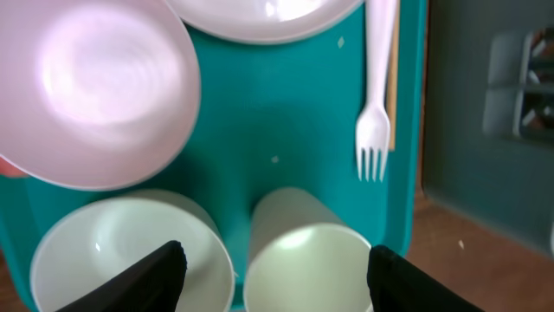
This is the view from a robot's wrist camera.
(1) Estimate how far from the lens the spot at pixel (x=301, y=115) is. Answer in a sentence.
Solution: I'd say 211 mm.
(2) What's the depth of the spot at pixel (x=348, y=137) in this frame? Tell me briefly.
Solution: Estimated at 221 mm.
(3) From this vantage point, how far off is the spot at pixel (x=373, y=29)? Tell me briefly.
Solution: 195 mm, roughly.
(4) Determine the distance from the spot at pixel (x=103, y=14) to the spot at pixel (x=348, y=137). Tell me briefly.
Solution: 185 mm
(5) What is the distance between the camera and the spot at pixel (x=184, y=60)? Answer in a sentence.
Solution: I'd say 174 mm.
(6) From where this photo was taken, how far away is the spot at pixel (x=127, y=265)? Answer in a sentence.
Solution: It's about 216 mm away.
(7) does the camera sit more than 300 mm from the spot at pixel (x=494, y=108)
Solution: No.
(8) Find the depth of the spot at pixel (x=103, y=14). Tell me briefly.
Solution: 173 mm.
